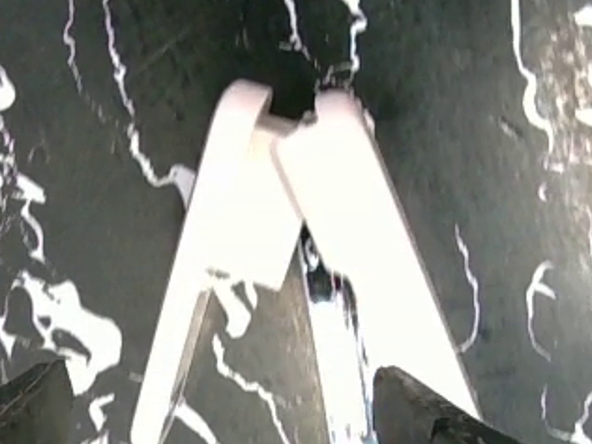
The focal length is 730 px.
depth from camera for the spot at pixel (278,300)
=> 21.0 centimetres.
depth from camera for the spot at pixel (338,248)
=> 17.5 centimetres.
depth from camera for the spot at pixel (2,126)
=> 20.5 centimetres.
